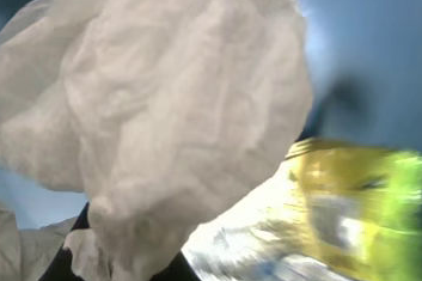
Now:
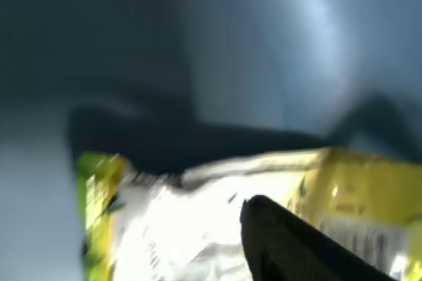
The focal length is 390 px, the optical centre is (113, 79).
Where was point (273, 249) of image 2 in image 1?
on the gripper
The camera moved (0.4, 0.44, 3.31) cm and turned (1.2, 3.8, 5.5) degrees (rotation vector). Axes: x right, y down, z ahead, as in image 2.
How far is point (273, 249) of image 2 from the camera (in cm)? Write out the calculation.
Match in image 1: it moves with the camera, so can't triangulate
Depth by eye ≈ 7.8 cm
